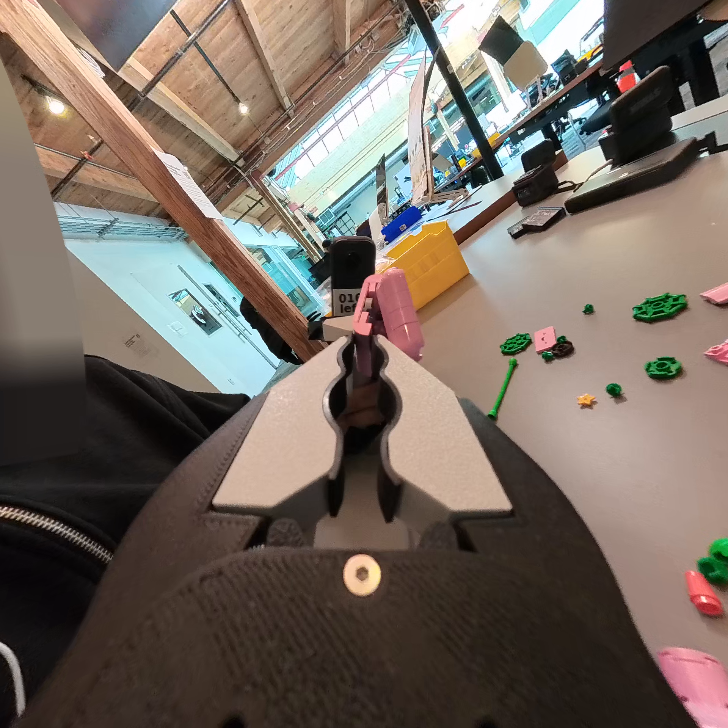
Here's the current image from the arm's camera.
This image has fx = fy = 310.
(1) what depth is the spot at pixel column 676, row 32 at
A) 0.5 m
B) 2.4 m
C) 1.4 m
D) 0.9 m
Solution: C
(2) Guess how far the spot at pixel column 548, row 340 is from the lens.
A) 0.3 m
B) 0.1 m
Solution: A
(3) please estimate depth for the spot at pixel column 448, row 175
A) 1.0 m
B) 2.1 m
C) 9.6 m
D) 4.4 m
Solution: D
